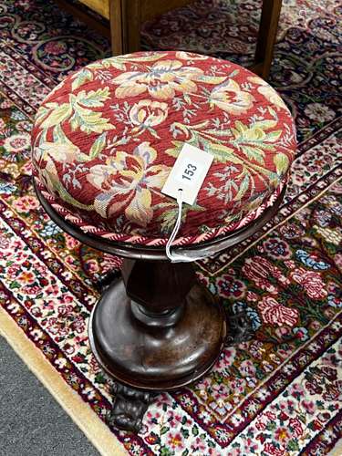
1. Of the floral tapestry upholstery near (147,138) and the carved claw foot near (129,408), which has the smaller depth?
the floral tapestry upholstery
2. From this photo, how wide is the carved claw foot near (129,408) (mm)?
66 mm
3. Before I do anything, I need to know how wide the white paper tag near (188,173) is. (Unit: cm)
3.9 cm
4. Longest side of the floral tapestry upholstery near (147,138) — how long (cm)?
32.3 cm
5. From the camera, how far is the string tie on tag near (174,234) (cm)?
99.4 cm
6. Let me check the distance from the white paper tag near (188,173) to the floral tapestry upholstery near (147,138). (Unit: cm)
7.4 cm
